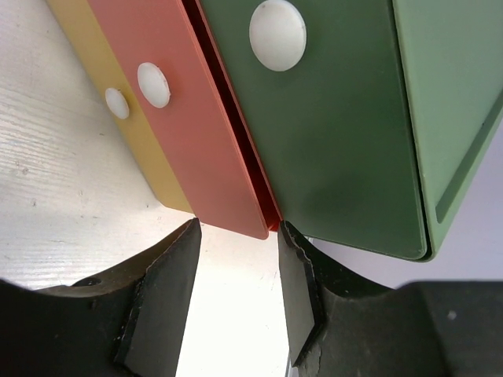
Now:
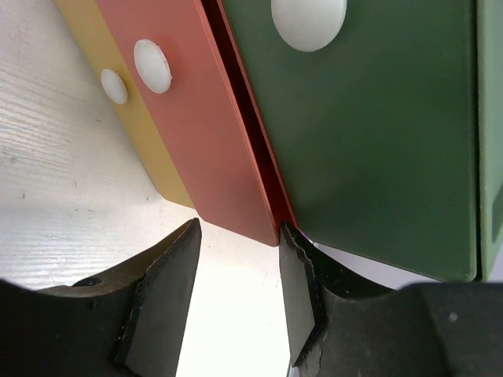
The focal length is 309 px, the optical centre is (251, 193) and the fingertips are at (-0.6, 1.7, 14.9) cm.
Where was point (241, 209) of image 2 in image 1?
[232, 208]
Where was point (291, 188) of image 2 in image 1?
[275, 186]
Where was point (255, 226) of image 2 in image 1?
[245, 222]
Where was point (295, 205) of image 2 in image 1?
[280, 201]
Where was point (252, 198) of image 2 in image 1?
[244, 199]
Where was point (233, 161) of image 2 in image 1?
[223, 164]
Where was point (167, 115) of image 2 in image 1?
[165, 126]
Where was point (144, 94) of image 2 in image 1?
[145, 109]
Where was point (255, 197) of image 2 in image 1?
[246, 197]
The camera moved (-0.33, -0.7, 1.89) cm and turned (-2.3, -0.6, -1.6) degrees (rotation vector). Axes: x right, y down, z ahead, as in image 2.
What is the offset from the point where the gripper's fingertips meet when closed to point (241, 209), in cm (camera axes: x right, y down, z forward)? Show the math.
Match in image 1: (232, 208)
Lens distortion: small
With the camera's turn undone = (232, 208) rotated by (2.3, 0.6, 1.6) degrees = (235, 195)
Parallax in y = 195 − 209 = -14 px
Pixels from centre = 195 − 193 = 2 px
Depth = (focal length × move down − pixels from centre × move ahead) ÷ parallax = (309 × (-0.7) − 2 × 1.89) ÷ (-14) = (-216.3 − 3.78) ÷ (-14) = -220.08 ÷ (-14) = 15.7 cm
Right of the camera = (x − centre x) × depth ÷ focal length = (241 − 251) × 15.7 ÷ 309 = -0.5 cm
Down from the camera = (y − centre y) × depth ÷ focal length = (209 − 193) × 15.7 ÷ 309 = 0.8 cm
Offset = (right, down, depth) − fingertips = (-0.5, 0.8, 15.7) − (-0.6, 1.7, 14.9) = (0.1, -0.9, 0.8) cm
Would closing now pinch that exact spot? maybe
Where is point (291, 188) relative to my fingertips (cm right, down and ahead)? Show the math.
Match in image 1: (275, 186)
Lens distortion: small
With the camera's turn undone = (275, 186) rotated by (2.3, 0.6, 1.6) degrees = (279, 174)
Parallax in y = 174 − 188 = -14 px
Pixels from centre = 174 − 193 = -19 px
Depth = (focal length × move down − pixels from centre × move ahead) ÷ parallax = (309 × (-0.7) − (-19) × 1.89) ÷ (-14) = (-216.3 − (-35.91)) ÷ (-14) = -180.39 ÷ (-14) = 12.9 cm
Right of the camera = (x − centre x) × depth ÷ focal length = (291 − 251) × 12.9 ÷ 309 = 1.7 cm
Down from the camera = (y − centre y) × depth ÷ focal length = (188 − 193) × 12.9 ÷ 309 = -0.2 cm
Offset = (right, down, depth) − fingertips = (1.7, -0.2, 12.9) − (-0.6, 1.7, 14.9) = (2.3, -1.9, -2.0) cm
Would closing now pinch that exact spot? no
